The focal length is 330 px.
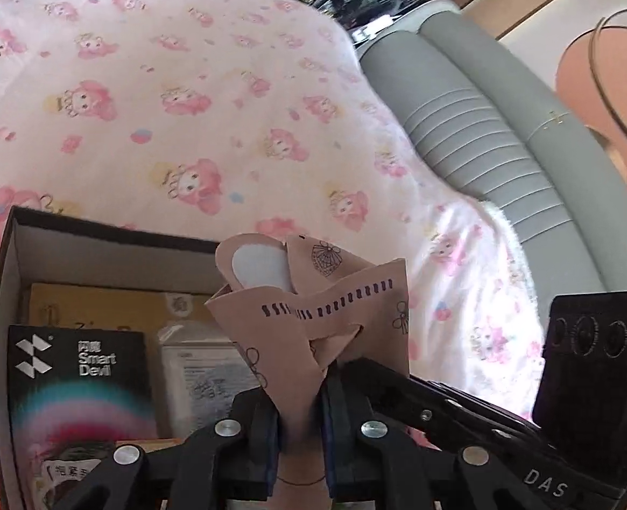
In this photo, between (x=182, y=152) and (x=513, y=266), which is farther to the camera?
(x=513, y=266)

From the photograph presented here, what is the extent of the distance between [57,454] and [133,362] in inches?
3.43

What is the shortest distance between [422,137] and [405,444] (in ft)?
3.33

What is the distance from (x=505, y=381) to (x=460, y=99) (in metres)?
0.84

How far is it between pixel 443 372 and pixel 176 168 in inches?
17.34

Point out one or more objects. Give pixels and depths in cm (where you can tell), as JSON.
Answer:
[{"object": "open dark cardboard box", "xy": [0, 307]}, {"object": "grey padded headboard", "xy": [490, 129], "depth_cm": 81.7}, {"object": "pink cartoon bedspread", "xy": [194, 91], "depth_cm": 45.6}, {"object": "pink face mask", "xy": [318, 301]}, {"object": "black Smart Devil package", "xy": [81, 393], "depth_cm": 15.7}]

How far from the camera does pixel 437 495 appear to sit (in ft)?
0.20

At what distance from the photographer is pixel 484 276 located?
52.9cm

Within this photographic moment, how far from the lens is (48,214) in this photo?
0.14 meters

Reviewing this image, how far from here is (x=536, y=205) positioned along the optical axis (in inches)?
27.55

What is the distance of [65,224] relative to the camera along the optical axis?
15.0 centimetres

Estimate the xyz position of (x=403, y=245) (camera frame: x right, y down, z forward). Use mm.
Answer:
(144, -17, 519)

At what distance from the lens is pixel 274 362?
8.7cm

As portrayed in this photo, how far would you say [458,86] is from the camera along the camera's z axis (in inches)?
36.31

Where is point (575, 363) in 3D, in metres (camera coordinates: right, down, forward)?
(0.136, 0.052, 0.124)

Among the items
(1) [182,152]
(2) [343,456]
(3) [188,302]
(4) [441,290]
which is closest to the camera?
(2) [343,456]

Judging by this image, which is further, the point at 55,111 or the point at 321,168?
the point at 321,168

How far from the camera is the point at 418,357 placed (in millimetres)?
423
